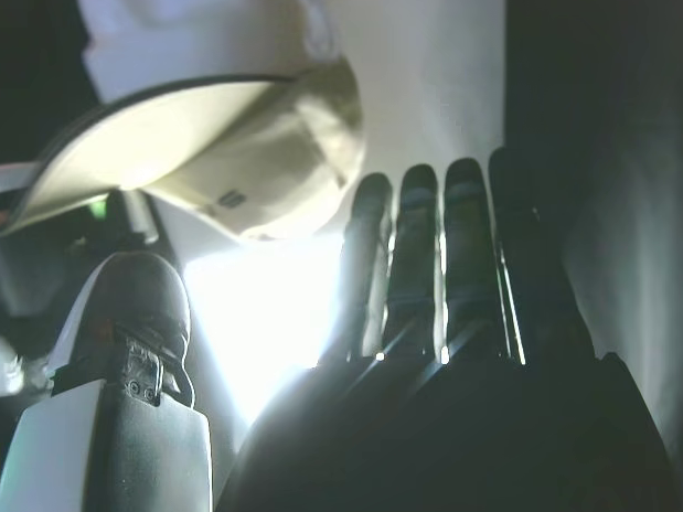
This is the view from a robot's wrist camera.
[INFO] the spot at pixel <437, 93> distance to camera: 0.43 m
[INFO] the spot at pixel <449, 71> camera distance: 0.41 m
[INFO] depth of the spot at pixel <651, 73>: 0.34 m
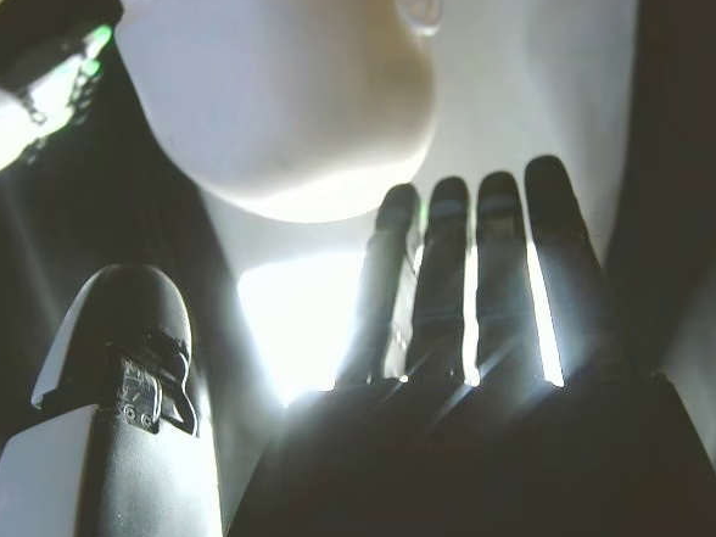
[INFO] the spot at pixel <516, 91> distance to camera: 0.37 m
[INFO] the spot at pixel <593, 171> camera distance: 0.38 m
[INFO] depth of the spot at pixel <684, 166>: 0.34 m
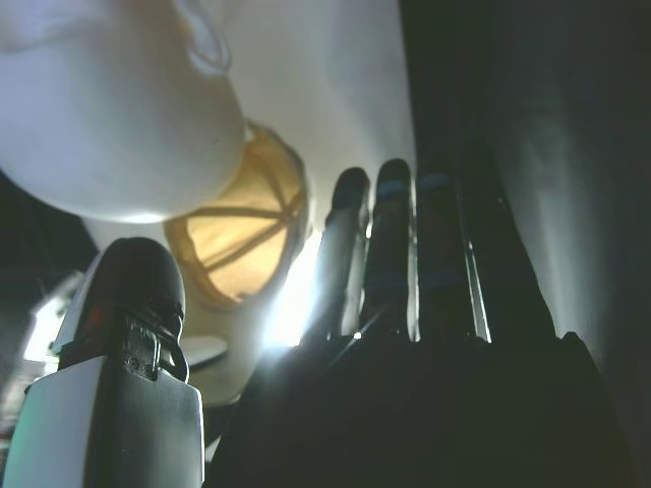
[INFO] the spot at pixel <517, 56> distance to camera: 0.37 m
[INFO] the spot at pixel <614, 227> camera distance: 0.40 m
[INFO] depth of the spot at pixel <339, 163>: 0.46 m
